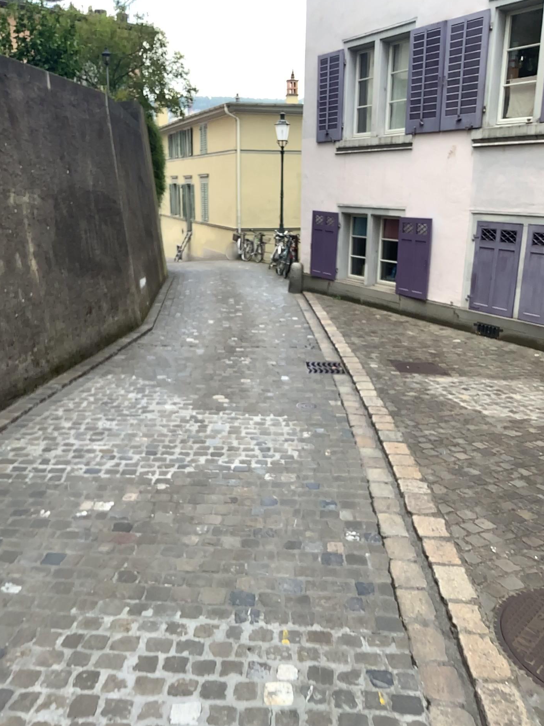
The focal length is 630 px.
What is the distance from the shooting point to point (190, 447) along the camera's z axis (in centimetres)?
407

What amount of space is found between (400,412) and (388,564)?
2129 millimetres

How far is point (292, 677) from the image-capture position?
209 cm

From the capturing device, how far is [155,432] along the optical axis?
14.1 ft

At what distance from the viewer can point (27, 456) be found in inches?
150

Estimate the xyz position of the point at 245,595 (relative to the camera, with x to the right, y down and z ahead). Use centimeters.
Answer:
(-11, 94, 253)

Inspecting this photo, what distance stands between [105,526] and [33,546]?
1.12ft

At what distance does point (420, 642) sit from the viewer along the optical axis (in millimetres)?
2294

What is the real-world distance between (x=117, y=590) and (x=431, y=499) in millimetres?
1711

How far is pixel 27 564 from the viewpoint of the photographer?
2.67 meters

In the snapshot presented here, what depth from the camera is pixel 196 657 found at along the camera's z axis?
85.2 inches

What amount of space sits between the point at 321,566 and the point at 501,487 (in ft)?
4.51

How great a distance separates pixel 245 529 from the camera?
306 centimetres

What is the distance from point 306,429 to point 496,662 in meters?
2.44

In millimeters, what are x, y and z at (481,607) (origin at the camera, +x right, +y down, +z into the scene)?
(817, 954, 2455)

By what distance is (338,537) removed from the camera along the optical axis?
3016 mm

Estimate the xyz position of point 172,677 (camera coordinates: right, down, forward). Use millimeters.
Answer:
(-325, 1032, 2068)

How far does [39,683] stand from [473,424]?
3.50m
